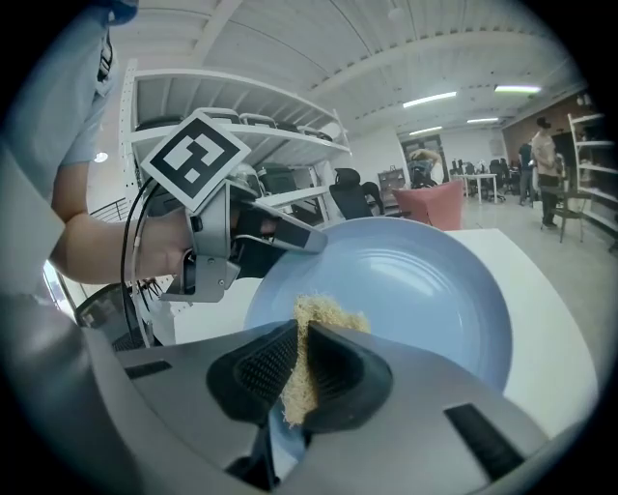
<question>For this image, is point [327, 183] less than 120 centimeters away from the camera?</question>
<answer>No.</answer>
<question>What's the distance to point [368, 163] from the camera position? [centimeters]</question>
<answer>About 409.2 centimeters.</answer>
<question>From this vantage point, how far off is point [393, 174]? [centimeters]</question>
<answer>About 385.3 centimeters.</answer>
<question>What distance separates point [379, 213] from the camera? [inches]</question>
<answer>About 162.2 inches.</answer>
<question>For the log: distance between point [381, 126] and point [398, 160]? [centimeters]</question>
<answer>About 116.6 centimeters.</answer>
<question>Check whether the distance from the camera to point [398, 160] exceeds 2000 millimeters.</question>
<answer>Yes.</answer>
